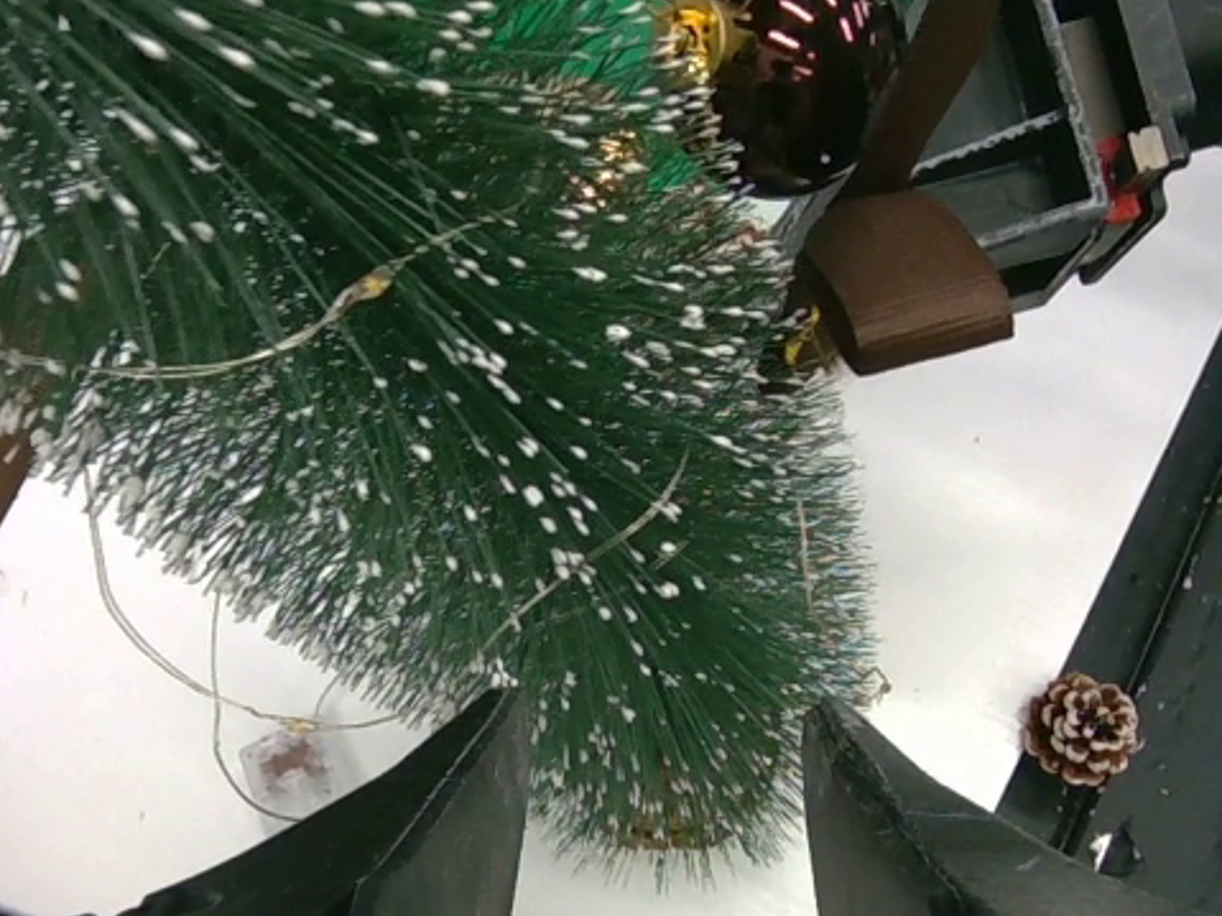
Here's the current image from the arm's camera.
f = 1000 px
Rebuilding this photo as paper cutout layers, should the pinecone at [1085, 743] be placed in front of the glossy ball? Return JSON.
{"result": "no"}

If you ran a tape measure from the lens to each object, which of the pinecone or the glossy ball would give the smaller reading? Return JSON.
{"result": "the glossy ball"}

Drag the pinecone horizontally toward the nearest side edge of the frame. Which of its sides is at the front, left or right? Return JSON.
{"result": "right"}

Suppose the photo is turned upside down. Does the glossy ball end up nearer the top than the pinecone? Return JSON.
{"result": "no"}

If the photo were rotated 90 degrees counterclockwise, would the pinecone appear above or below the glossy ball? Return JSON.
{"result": "above"}

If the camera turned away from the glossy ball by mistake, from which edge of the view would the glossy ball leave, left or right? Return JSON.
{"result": "right"}

